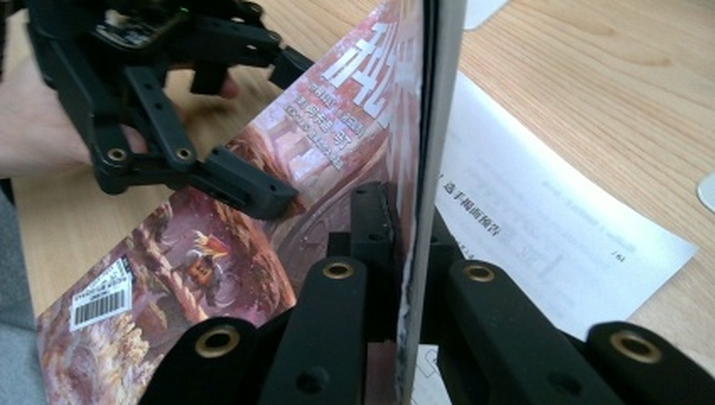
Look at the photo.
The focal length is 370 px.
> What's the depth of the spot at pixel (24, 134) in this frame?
0.175 meters
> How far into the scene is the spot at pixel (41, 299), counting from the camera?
0.215 meters
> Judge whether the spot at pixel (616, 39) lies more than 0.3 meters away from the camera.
no
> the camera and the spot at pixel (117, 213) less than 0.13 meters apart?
no
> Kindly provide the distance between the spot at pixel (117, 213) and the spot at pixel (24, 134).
0.067 meters
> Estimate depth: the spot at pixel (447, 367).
0.074 meters
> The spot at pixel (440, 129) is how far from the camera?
0.062 meters
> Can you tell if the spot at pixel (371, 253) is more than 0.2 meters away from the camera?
no
